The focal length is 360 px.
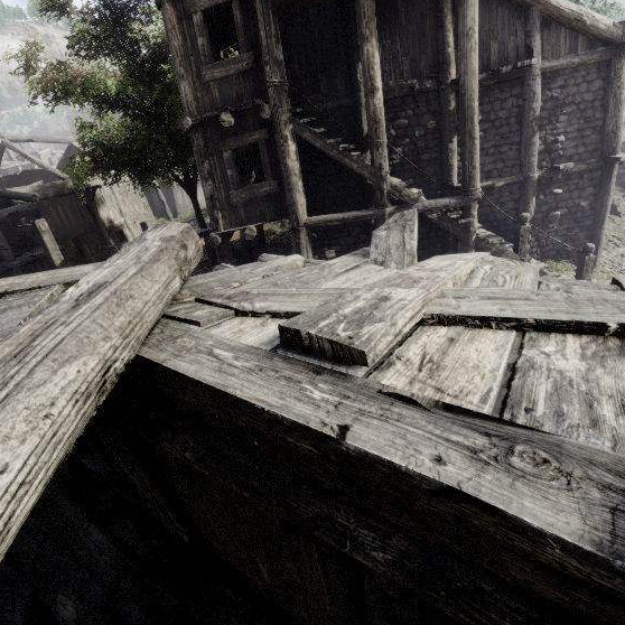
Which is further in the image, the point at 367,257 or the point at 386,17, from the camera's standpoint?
the point at 386,17

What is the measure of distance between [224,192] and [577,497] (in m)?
9.88

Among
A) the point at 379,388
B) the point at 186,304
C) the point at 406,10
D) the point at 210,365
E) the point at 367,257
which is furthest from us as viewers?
the point at 406,10

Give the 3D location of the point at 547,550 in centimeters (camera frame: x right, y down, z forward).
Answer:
(65, 66, 101)

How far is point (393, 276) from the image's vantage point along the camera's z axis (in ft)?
9.23

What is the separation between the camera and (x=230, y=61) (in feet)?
27.8

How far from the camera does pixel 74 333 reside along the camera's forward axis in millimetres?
1376

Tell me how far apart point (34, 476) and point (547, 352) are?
2088 millimetres

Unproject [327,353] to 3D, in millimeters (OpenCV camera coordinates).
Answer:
(69, 190, 1658)

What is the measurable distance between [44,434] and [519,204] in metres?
13.8

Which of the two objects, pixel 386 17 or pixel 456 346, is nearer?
pixel 456 346

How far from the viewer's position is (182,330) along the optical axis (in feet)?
6.67

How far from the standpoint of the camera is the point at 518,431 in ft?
4.16

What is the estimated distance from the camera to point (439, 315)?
2.05 m

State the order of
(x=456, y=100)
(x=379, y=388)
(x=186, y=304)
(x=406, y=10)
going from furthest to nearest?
(x=456, y=100) > (x=406, y=10) > (x=186, y=304) > (x=379, y=388)

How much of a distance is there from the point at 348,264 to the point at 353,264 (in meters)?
0.05

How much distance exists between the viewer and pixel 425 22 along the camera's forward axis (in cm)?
1001

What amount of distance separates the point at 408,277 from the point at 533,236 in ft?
39.3

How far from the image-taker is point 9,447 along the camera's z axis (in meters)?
0.98

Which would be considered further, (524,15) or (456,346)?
(524,15)

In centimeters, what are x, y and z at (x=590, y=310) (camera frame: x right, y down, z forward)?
(153, -1, 203)

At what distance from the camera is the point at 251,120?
29.7ft

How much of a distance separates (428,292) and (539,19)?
40.2ft
